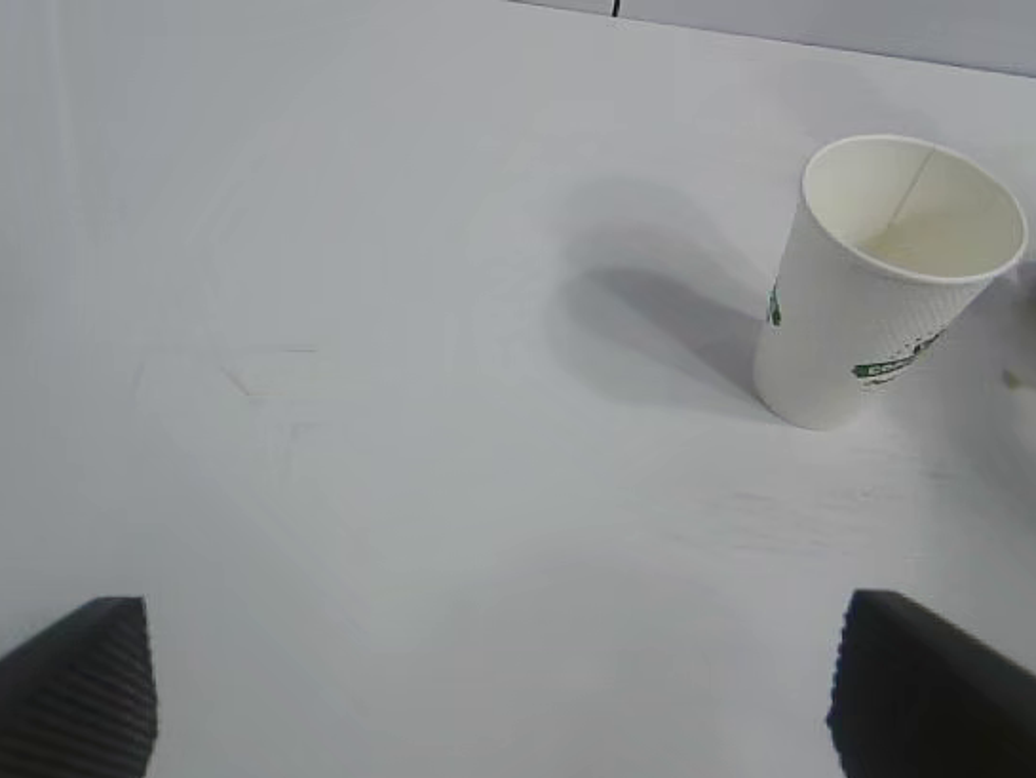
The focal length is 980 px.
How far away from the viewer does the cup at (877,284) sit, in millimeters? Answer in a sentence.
Relative to the camera, the cup at (877,284) sits at a depth of 382 millimeters.

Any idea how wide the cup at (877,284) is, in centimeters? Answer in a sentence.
The physical width of the cup at (877,284) comes out to 8.6 centimeters.

